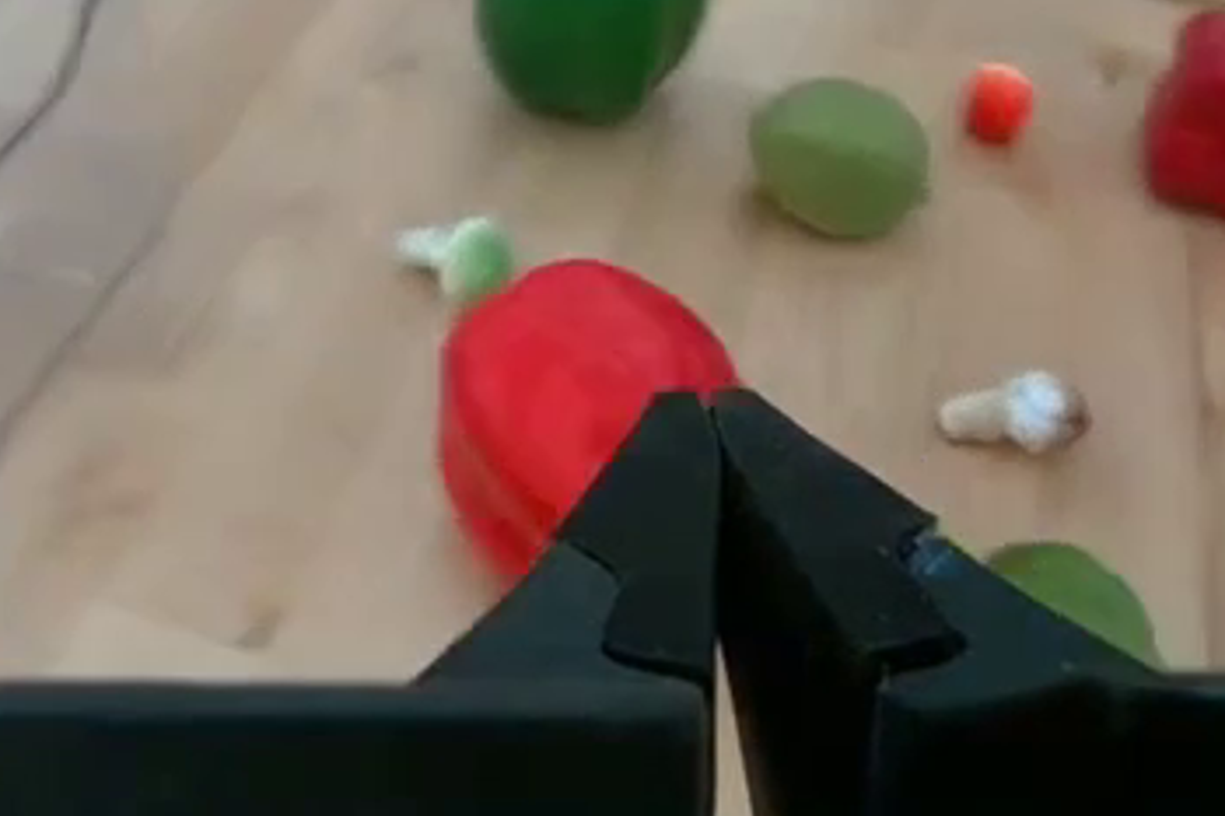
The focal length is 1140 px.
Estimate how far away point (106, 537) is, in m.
0.301
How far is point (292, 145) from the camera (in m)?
0.397
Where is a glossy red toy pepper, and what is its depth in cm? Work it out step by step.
Location: (568, 400)
Edge pixels: (446, 486), (663, 291)
Apparent size = sqrt((663 - 446)^2 + (486 - 291)^2) = 292 px
Physical size ≈ 7.1 cm
Depth = focal length * physical size / apparent size = 1140 * 7.1 / 292 = 27.7 cm
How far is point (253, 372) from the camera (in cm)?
33.8
